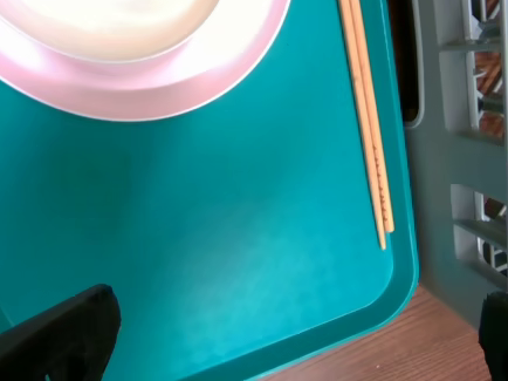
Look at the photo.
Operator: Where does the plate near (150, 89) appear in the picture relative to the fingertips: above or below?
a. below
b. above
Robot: b.
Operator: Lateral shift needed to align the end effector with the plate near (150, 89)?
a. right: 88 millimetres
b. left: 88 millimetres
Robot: b.
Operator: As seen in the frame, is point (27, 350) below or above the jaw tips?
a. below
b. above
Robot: a.
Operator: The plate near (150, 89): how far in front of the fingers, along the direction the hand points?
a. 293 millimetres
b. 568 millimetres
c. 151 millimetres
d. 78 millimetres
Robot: c.
